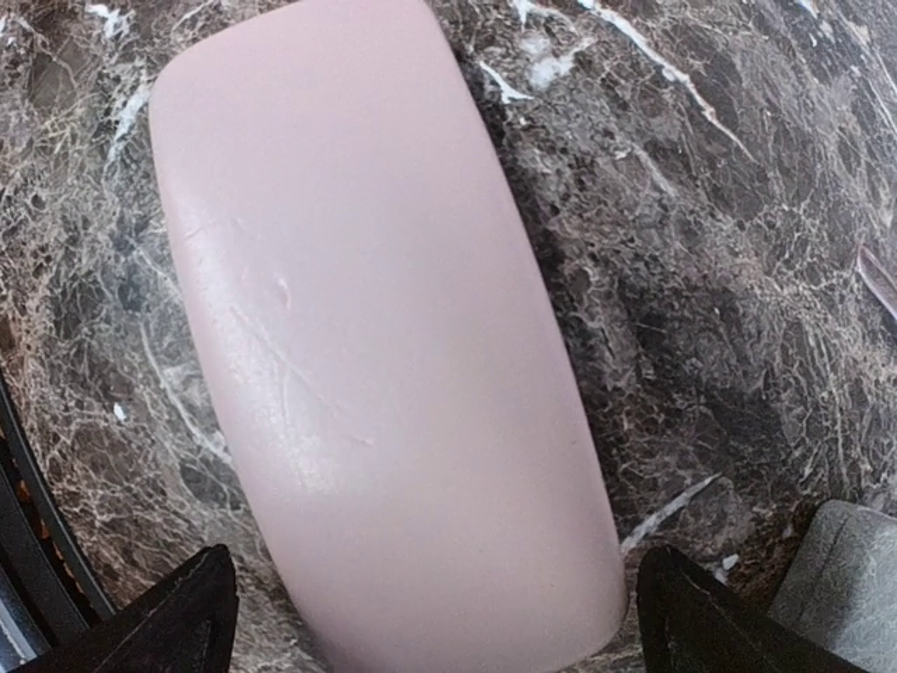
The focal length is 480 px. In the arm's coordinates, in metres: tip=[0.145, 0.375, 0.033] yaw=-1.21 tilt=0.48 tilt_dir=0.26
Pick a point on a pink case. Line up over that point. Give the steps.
Pink case: at (374, 328)
Where the gripper would land: (437, 581)
Error right in the picture ≈ -0.012 m
Error up in the picture ≈ 0.053 m
Picture right, in the arm's axes = (cos(yaw), sin(yaw)) = (cos(-1.21), sin(-1.21)) = (0.353, -0.936)
Picture up, in the arm's axes = (-sin(yaw), cos(yaw)) = (0.936, 0.353)
Move = error right × picture right + error up × picture up = -0.012 × (0.353, -0.936) + 0.053 × (0.936, 0.353) = (0.045, 0.030) m
New position = tip + move = (0.145, 0.375) + (0.045, 0.030) = (0.190, 0.405) m
Distance to move = √(0.045² + 0.030²) = 0.054 m
Already lined up (within 0.02 m)? 0.054 ≥ 0.02, so no
